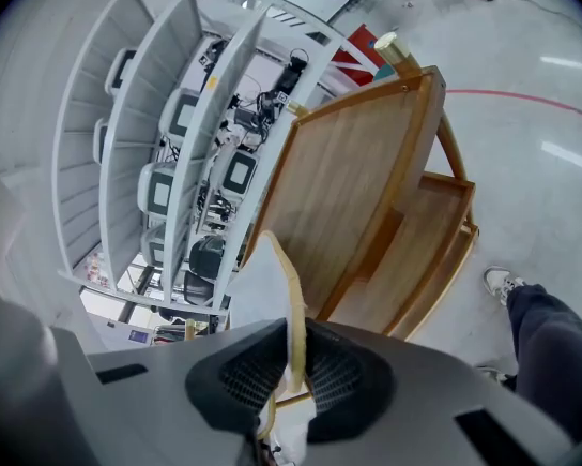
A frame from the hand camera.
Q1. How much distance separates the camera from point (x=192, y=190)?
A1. Estimated at 111.1 cm.

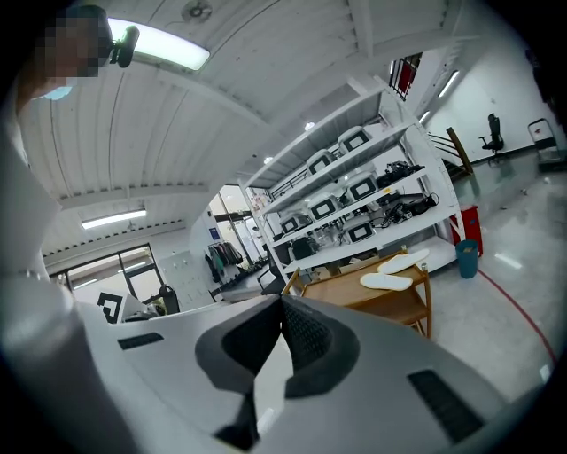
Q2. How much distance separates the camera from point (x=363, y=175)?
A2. Estimated at 114.6 cm.

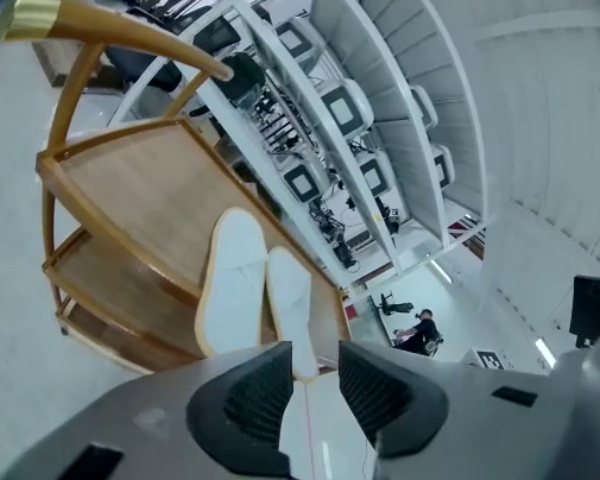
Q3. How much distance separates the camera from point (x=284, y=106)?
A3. Estimated at 200.1 cm.

